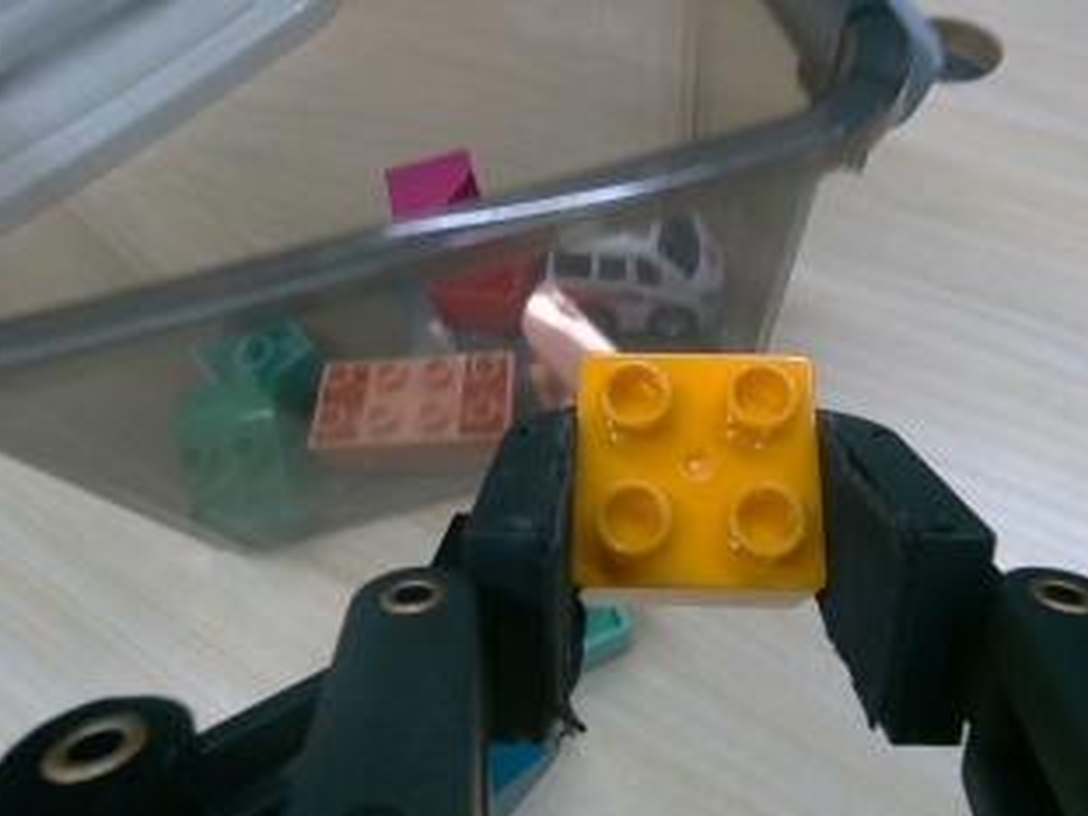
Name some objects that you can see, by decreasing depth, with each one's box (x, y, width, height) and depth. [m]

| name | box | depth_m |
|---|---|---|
| pink toy block | [385, 151, 94, 70] | 0.276 |
| teal toy block | [584, 606, 46, 63] | 0.206 |
| teal toy block | [175, 375, 147, 168] | 0.199 |
| red toy block | [308, 350, 206, 119] | 0.191 |
| white toy car | [546, 217, 178, 123] | 0.177 |
| red toy block | [430, 259, 112, 74] | 0.163 |
| teal toy block | [192, 319, 133, 94] | 0.155 |

